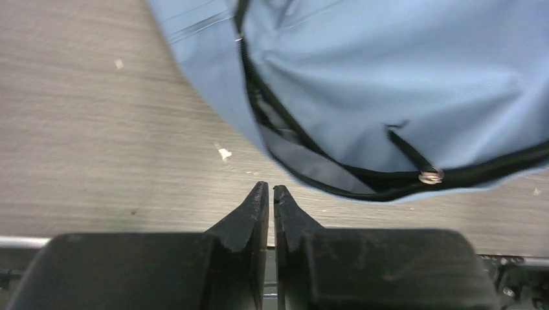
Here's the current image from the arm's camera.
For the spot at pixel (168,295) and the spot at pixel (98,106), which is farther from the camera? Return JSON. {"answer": "spot at pixel (98,106)"}
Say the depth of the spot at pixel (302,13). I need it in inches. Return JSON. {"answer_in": 8.8}
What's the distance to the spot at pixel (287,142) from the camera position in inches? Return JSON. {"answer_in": 10.2}
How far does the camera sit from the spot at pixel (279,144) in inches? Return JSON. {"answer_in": 10.1}
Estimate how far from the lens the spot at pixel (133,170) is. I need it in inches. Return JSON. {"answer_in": 10.4}
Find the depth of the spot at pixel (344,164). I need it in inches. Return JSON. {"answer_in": 10.1}
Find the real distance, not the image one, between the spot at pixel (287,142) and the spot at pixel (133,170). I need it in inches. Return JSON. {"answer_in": 5.8}
